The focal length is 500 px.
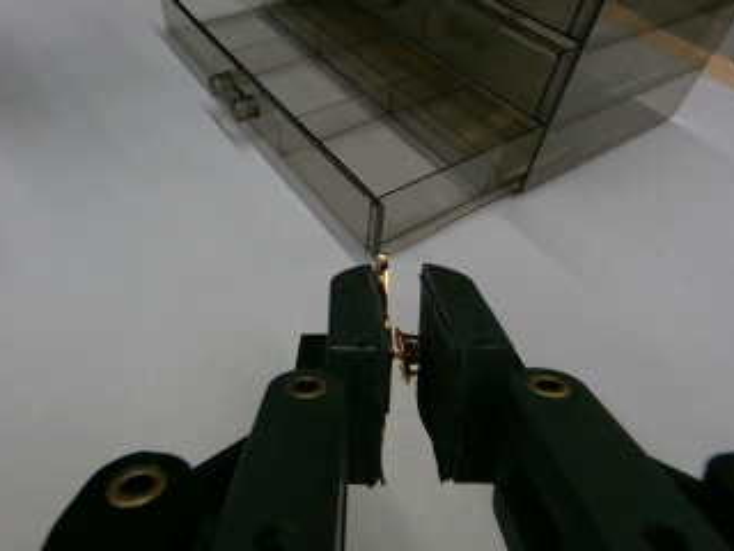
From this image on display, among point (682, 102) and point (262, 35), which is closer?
point (682, 102)

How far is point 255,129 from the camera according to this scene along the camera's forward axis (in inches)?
9.61

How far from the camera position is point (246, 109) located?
23.1 centimetres

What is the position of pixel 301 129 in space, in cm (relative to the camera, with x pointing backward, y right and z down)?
(-20.2, -2.7, -5.9)

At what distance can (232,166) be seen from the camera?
0.23 metres

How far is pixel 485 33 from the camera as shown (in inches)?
8.19

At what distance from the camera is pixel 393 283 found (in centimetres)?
19.2

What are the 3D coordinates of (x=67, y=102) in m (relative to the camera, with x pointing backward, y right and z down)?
(-0.250, -0.155, -0.089)

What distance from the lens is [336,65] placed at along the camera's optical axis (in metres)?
0.29

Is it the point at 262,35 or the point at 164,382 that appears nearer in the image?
the point at 164,382

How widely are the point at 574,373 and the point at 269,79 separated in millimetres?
219

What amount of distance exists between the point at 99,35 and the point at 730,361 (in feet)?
1.19

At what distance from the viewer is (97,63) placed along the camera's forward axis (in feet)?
0.91

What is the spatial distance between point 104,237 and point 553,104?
18.4 centimetres

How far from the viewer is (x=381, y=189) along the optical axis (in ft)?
0.74

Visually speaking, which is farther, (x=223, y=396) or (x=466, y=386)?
(x=223, y=396)

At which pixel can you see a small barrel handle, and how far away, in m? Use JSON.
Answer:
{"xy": [232, 95], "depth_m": 0.238}

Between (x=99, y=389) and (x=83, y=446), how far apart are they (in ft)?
0.06
